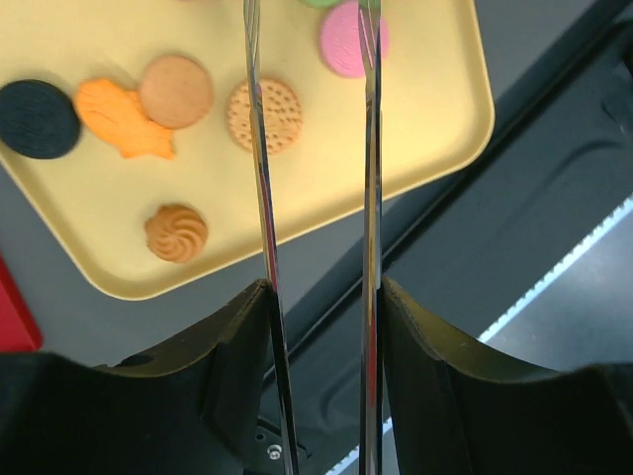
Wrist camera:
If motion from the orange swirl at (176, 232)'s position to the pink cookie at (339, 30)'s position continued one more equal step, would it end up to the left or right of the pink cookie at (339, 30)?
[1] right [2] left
[1]

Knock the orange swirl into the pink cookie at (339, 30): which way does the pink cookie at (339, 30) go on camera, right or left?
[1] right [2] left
[1]

